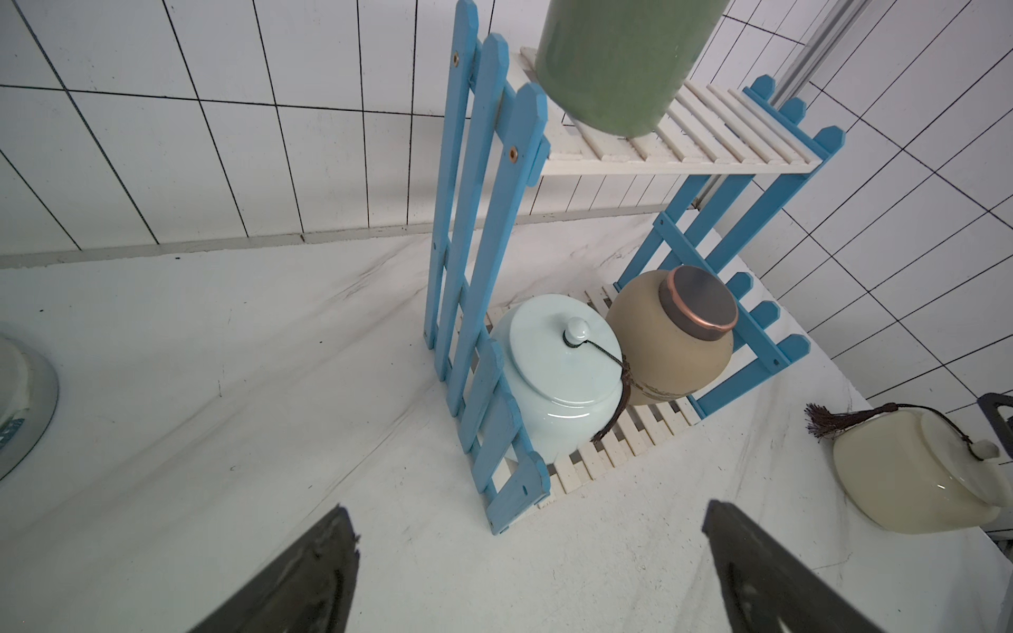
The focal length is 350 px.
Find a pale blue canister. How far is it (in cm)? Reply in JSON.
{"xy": [553, 378], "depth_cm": 25.8}
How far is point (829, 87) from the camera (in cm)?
56.3
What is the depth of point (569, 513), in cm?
34.3
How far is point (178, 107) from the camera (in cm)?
30.4
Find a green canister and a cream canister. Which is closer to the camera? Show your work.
Green canister: at (619, 60), depth ~ 16.1 cm
Cream canister: at (921, 481), depth ~ 39.0 cm
Comparison: 16.1 < 39.0
Closer to the camera: green canister
